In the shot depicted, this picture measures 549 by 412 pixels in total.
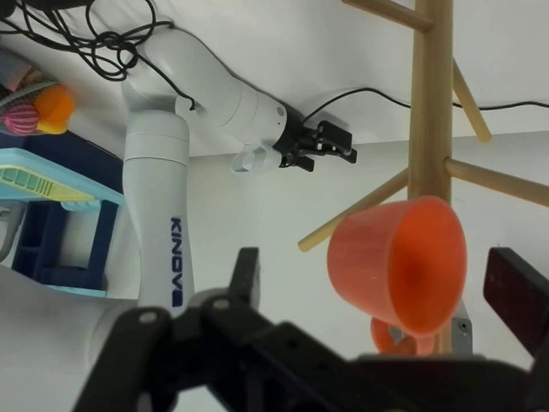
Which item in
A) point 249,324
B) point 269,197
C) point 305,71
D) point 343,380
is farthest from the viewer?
point 269,197

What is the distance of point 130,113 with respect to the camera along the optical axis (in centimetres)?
50.6

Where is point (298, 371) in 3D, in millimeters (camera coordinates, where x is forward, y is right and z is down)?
(83, 5, 33)

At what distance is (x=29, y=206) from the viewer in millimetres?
1010

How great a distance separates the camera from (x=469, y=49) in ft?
1.517

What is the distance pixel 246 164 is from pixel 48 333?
318 mm

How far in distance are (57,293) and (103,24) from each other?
0.309 meters

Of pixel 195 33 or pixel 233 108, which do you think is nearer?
pixel 195 33

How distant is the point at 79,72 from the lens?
0.615m

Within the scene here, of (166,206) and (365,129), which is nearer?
(166,206)

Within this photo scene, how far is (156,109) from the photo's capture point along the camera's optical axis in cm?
51.4

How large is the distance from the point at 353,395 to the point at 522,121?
64.0cm

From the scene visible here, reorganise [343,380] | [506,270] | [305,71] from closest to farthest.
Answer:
[343,380]
[506,270]
[305,71]

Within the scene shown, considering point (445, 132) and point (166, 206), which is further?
point (166, 206)

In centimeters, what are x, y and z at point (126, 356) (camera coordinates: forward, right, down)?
(9.5, -3.3, 3.4)

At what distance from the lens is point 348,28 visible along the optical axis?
17.93 inches

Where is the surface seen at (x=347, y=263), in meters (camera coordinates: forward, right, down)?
(0.187, 0.033, 0.026)

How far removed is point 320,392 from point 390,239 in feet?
0.338

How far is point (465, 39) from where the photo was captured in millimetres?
447

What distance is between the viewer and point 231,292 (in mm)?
124

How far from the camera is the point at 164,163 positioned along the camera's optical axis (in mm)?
472

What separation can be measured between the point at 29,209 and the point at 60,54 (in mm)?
562

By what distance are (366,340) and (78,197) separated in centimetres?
65.5
